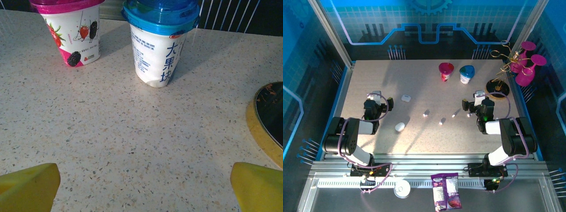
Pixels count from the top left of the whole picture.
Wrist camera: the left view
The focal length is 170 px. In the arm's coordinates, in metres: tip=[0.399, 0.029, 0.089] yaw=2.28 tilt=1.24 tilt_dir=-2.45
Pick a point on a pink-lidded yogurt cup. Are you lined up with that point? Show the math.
Pink-lidded yogurt cup: at (70, 31)
Where the gripper would land if lowered vertically: (140, 210)
Offset right in the picture ≈ -0.100 m
Offset up in the picture ≈ 0.203 m
Picture right, in the arm's axes = (cos(yaw), sin(yaw)) = (cos(2.28), sin(2.28)) = (-0.651, 0.759)
Picture up, in the arm's axes = (-sin(yaw), cos(yaw)) = (-0.759, -0.651)
Move = offset right · picture right + offset up · picture up = -0.100 · (-0.651, 0.759) + 0.203 · (-0.759, -0.651) = (-0.089, -0.208) m
Goal = tip + move = (0.399, 0.029) + (-0.089, -0.208) = (0.310, -0.179) m
Length of the move = √((-0.089)² + (-0.208)²) = 0.226 m
Lined up (within 0.02 m)? 0.226 ≥ 0.02, so no
